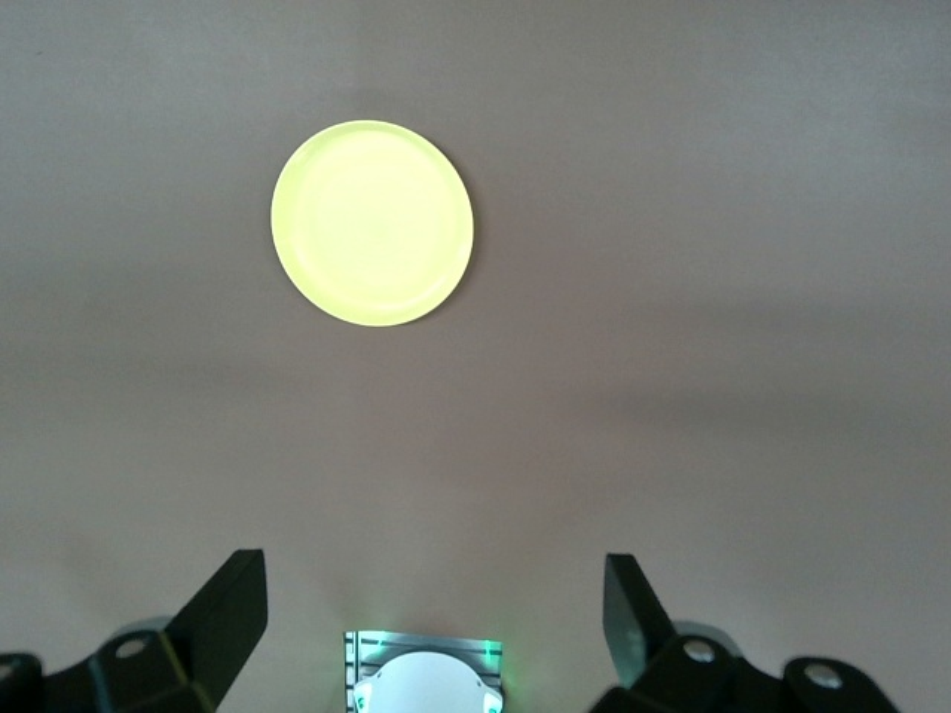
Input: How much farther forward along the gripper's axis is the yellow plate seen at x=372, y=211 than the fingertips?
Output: 394 mm
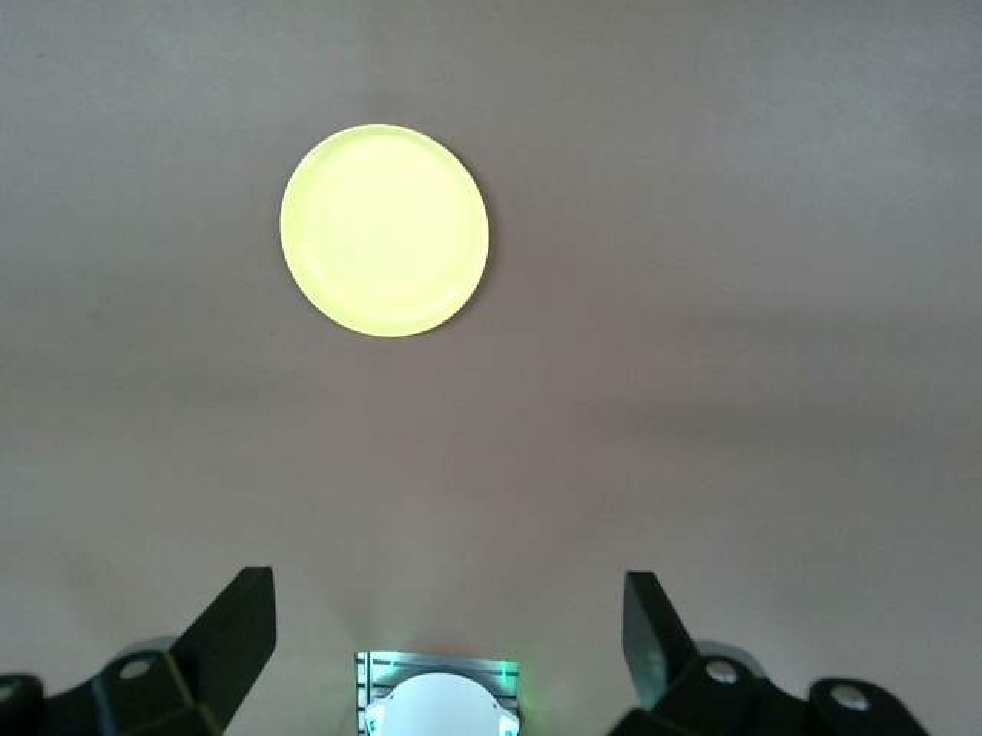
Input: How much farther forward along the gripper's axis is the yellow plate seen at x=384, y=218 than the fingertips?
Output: 394 mm
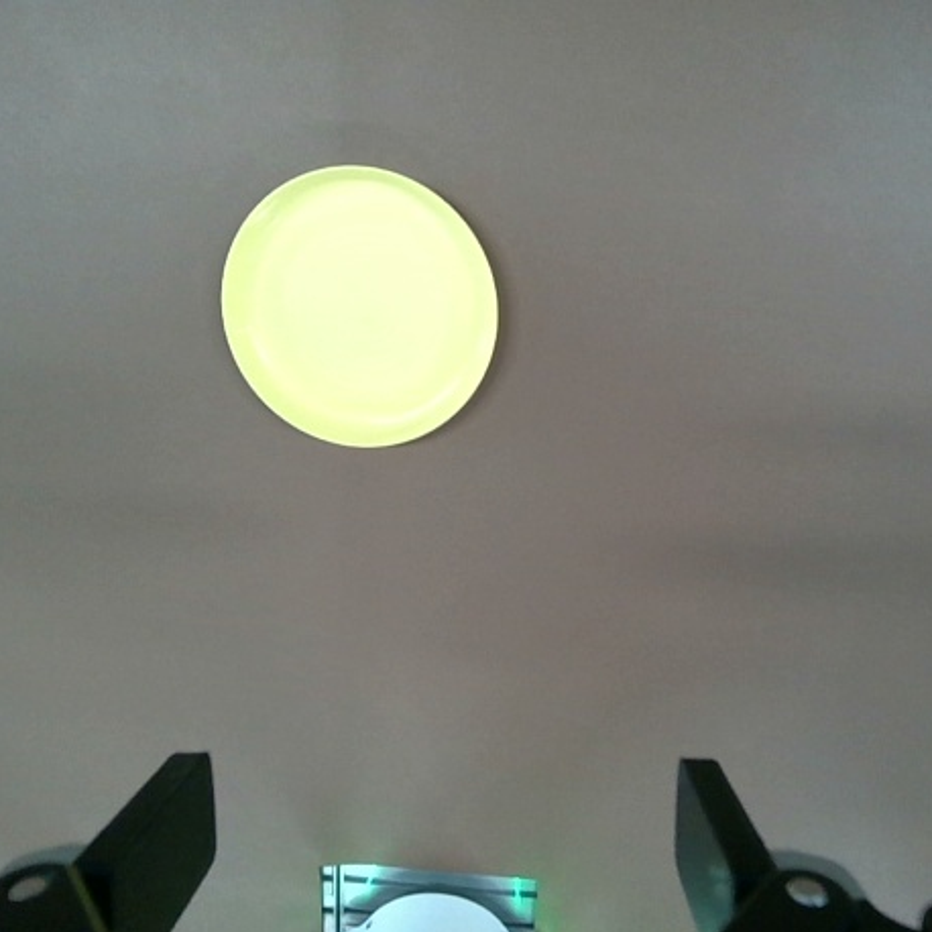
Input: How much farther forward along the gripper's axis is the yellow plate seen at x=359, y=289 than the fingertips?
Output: 395 mm
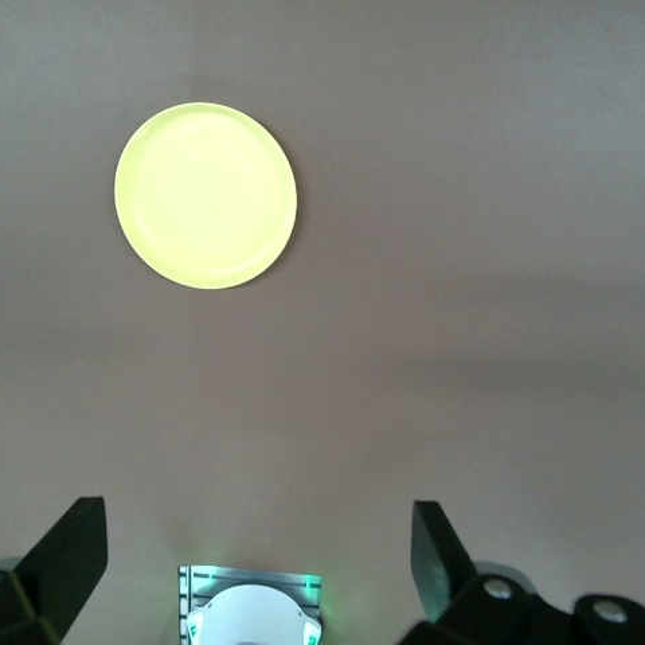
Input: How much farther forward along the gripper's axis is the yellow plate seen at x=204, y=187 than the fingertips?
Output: 397 mm
